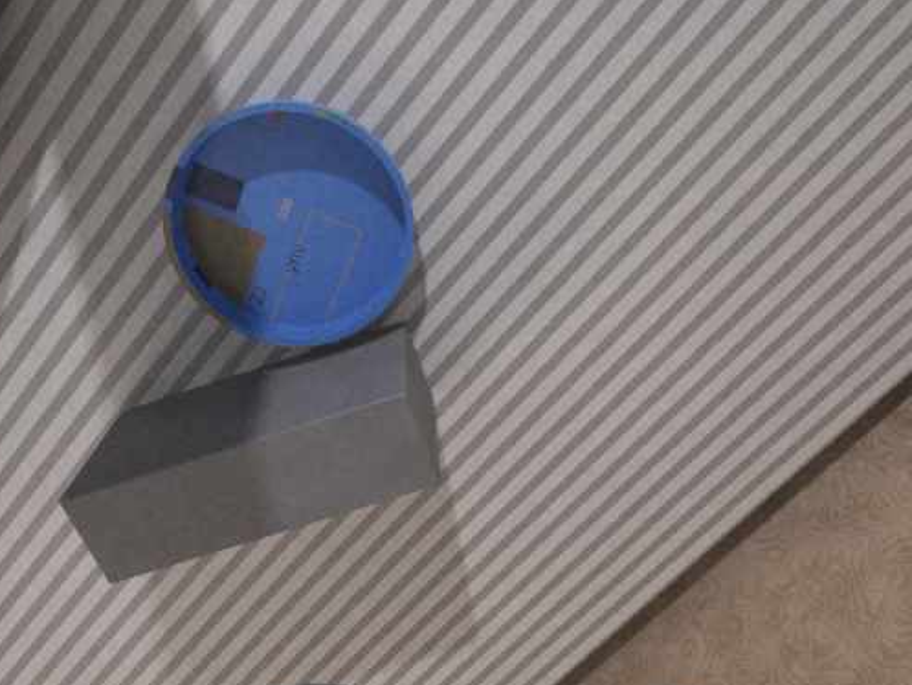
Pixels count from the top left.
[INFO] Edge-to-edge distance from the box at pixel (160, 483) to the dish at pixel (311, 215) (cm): 0.9 cm
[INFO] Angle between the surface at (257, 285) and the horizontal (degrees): 0°
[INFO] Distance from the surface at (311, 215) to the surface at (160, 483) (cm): 14.6 cm
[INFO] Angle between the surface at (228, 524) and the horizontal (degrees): 0°
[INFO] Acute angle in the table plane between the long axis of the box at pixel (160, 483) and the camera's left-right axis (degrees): 17°
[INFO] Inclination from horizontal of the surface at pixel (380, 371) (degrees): 90°
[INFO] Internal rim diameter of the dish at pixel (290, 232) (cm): 11.1 cm
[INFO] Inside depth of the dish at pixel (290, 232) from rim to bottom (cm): 1.9 cm
